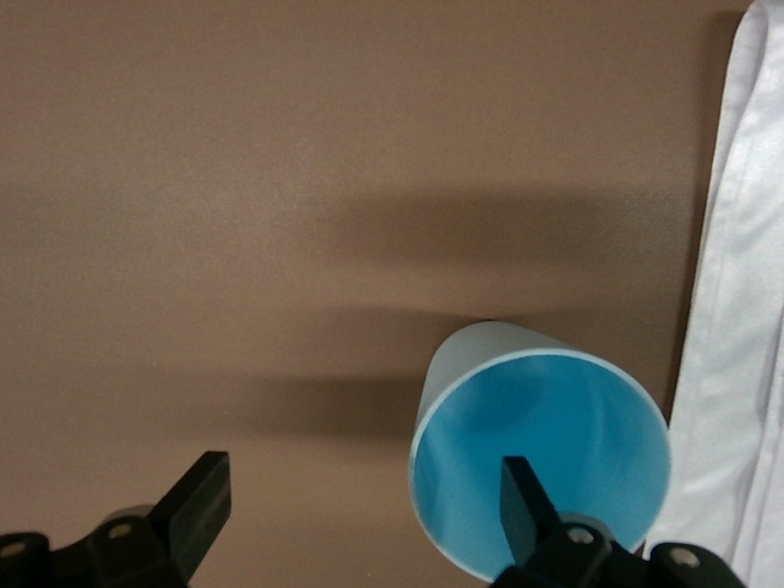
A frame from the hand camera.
Should you shift left or right to be lined up with the cloth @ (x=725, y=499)? Answer: Right.
aligned with the blue cup within 3 cm? True or false? Answer: False.
Along the gripper frame's vertical axis, how far is the cloth from where the gripper points? Answer: 3.8 cm down.
How much more must the gripper move forward for its fingers to be level with the blue cup? Answer: Roughly 5.7 cm.
In this picture, how far from the camera is the cloth? Answer: Roughly 22.5 cm.
